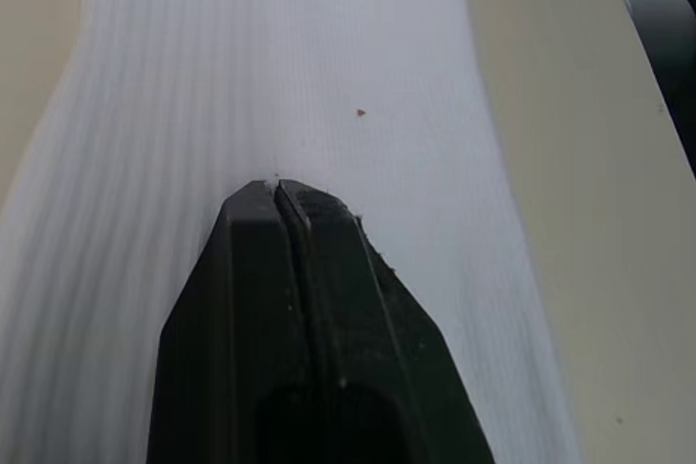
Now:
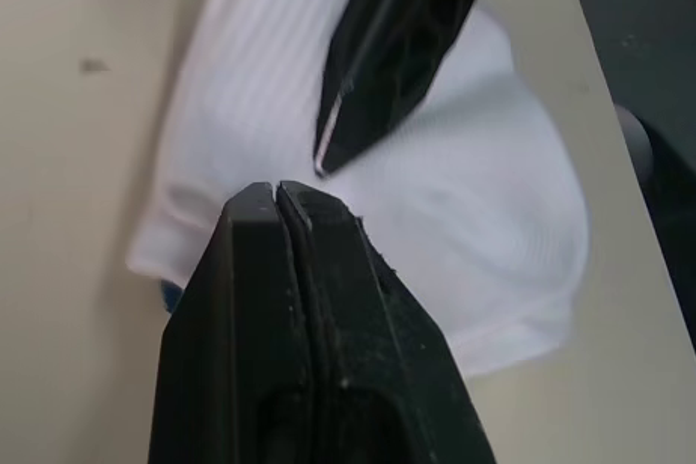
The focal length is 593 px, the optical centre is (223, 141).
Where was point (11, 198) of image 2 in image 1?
out of view
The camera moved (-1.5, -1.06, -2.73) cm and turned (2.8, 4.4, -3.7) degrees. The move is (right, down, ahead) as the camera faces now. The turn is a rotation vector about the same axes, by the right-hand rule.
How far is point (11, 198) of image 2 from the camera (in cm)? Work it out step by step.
Match in image 1: out of view, so can't triangulate
Depth by eye ~ 13.6 cm
